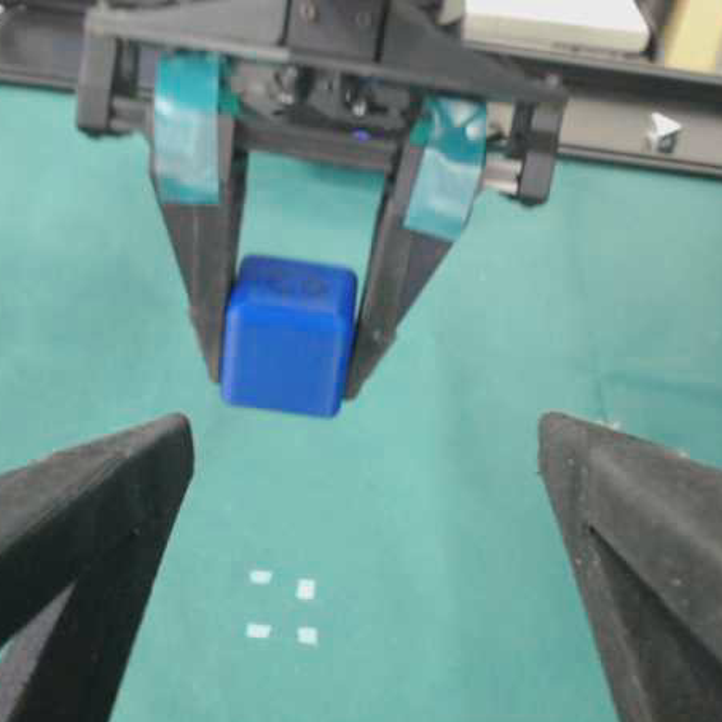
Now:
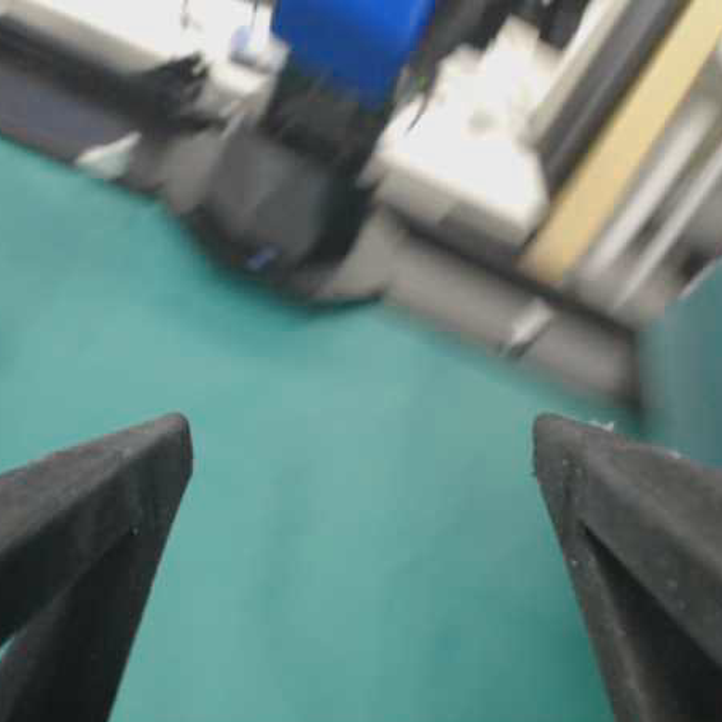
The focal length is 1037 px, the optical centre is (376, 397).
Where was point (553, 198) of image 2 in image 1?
[672, 12]
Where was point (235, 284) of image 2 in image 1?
[344, 167]
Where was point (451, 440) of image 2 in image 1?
[613, 260]
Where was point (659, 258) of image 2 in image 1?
out of view
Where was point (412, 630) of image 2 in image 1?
hidden
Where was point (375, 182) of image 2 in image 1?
[458, 14]
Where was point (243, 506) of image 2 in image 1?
[406, 377]
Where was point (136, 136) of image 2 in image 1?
hidden
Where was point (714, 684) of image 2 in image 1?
on the gripper
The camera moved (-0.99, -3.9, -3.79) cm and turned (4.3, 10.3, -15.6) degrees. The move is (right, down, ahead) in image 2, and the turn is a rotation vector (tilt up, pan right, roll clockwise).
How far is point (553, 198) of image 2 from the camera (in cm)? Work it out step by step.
Match in image 1: (672, 12)
Lens distortion: small
Without the rotation = (672, 12) rotated by (-4.3, -10.3, 15.6) degrees = (552, 174)
Disparity in y = 174 - 198 = -24 px
Pixels from centre = 174 - 397 = -223 px
Depth = (focal length * move down - pixels from centre * move ahead) / disparity = (1037 * (-3.9) - (-223) * (-3.79)) / (-24) = (-4044.3 - 845.17) / (-24) = -4889.47 / (-24) = 203.7 cm
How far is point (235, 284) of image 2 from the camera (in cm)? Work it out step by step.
Match in image 1: (344, 167)
Lens distortion: small
Without the rotation = (344, 167) rotated by (-4.3, -10.3, 15.6) degrees = (212, 218)
Disparity in y = 218 - 284 = -66 px
Pixels from centre = 218 - 397 = -179 px
Depth = (focal length * move down - pixels from centre * move ahead) / disparity = (1037 * (-3.9) - (-179) * (-3.79)) / (-66) = (-4044.3 - 678.41) / (-66) = -4722.71 / (-66) = 71.6 cm
